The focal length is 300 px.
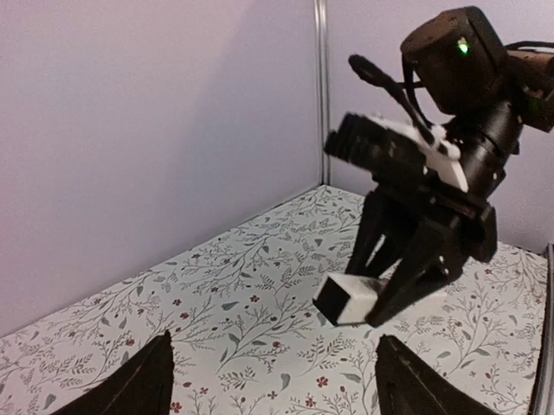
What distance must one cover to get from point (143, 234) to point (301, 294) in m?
0.35

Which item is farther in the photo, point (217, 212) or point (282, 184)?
point (282, 184)

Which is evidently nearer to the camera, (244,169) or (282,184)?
(244,169)

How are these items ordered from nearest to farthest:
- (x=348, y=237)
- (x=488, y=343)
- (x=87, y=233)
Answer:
(x=488, y=343) → (x=87, y=233) → (x=348, y=237)

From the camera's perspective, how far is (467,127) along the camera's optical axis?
18.2 centimetres

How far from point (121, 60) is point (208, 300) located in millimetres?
468

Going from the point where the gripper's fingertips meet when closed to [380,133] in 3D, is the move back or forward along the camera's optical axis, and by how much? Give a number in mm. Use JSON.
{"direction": "forward", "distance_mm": 38}

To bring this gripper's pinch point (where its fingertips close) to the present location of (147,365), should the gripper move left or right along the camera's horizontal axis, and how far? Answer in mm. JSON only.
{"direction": "left", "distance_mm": 37}

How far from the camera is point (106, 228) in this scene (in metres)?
0.52

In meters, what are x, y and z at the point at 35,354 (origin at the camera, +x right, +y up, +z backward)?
(-0.420, -0.264, -0.354)

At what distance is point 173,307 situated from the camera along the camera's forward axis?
19.08 inches

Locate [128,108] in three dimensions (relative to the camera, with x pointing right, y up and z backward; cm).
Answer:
(-27.4, 17.9, -48.9)

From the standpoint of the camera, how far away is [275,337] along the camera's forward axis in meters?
0.42

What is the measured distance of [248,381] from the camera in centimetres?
34.9

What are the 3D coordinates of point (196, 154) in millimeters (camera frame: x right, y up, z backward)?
(-172, 109, -626)

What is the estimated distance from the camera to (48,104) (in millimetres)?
376

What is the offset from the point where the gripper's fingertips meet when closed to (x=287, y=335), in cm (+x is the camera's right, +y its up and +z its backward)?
(2.0, -15.0, -32.7)

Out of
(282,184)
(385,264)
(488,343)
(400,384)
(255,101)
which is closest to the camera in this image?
(400,384)

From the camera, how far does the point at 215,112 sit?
63.1cm

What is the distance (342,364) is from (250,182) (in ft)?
1.68

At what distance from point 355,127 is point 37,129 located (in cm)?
50.7

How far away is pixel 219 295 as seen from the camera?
0.51 metres

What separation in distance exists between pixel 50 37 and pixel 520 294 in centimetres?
96.6

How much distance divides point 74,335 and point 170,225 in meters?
0.31

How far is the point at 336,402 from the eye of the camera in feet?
1.02

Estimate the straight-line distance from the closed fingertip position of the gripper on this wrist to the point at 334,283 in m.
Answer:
0.09

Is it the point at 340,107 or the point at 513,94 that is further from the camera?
the point at 340,107
